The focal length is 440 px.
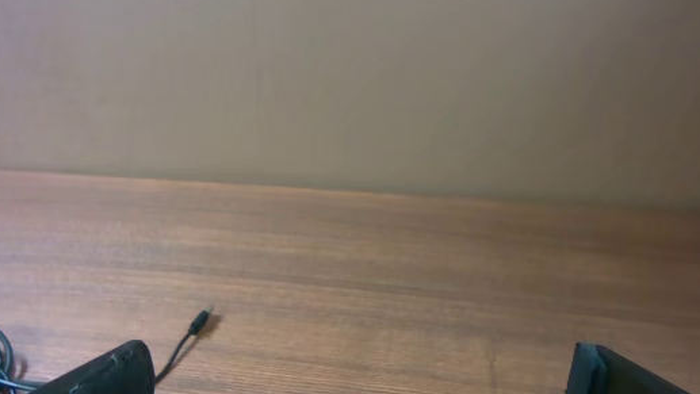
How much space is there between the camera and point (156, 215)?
0.566 meters

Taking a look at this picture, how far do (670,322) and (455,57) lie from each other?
14.71 inches

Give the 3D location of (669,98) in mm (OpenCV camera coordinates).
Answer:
(404, -125, 536)

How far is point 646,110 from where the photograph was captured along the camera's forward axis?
546 mm

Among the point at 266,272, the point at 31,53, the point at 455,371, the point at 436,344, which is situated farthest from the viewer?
the point at 31,53

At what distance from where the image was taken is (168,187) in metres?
0.648

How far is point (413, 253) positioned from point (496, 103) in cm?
24.1

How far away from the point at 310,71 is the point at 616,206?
45.9cm

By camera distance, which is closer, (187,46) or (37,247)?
(37,247)

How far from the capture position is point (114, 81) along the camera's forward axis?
63.5 cm

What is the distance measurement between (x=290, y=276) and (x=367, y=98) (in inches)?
10.81

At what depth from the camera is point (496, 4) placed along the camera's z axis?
0.523 meters

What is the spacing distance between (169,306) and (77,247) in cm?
17.4

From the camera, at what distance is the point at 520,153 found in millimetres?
596

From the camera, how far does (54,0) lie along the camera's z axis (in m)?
0.598

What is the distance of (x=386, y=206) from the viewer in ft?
1.937

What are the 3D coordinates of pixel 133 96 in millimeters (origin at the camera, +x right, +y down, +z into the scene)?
(-310, -143, 641)

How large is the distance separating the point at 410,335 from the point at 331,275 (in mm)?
112

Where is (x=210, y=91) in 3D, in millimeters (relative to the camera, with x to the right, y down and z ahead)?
(-194, -147, 622)

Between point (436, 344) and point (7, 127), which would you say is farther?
point (7, 127)

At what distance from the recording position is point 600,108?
555 millimetres

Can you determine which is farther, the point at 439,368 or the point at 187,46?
the point at 187,46

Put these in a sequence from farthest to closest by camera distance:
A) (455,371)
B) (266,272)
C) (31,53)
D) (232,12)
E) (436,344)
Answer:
(31,53), (232,12), (266,272), (436,344), (455,371)
